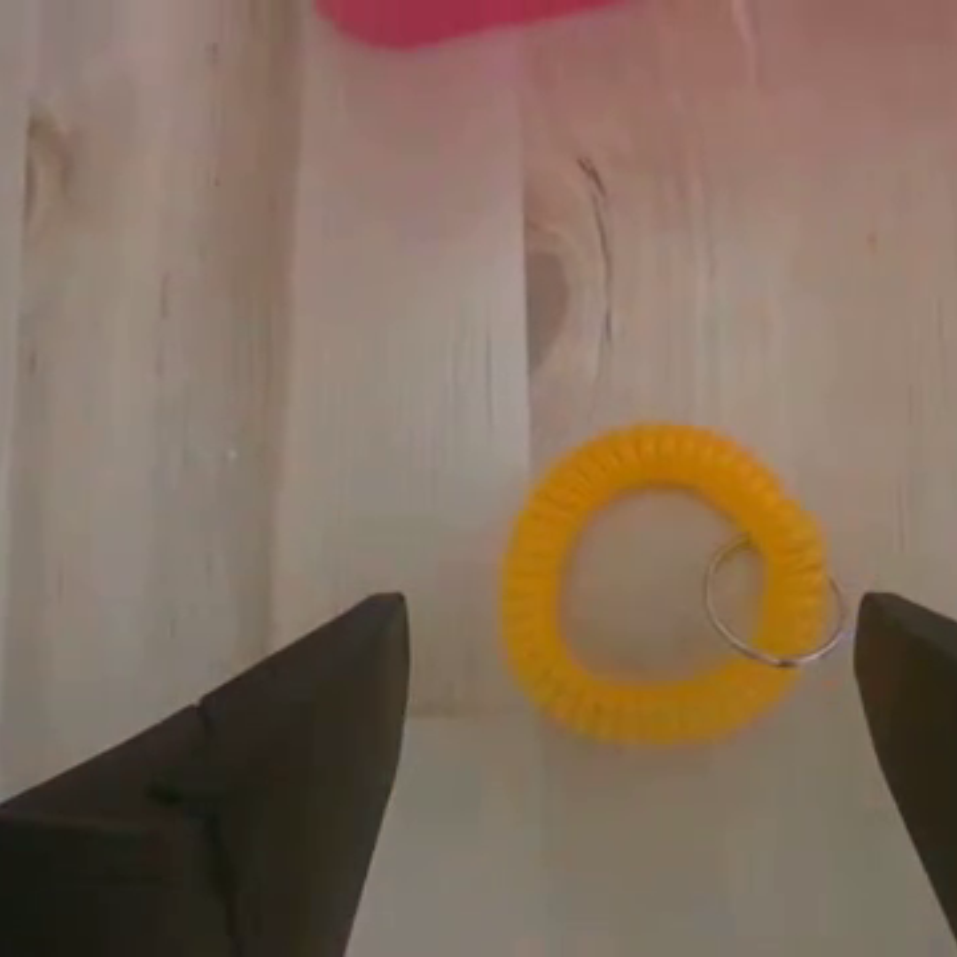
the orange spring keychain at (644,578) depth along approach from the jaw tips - 3.6 cm
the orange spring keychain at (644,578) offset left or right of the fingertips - right by 0.4 cm
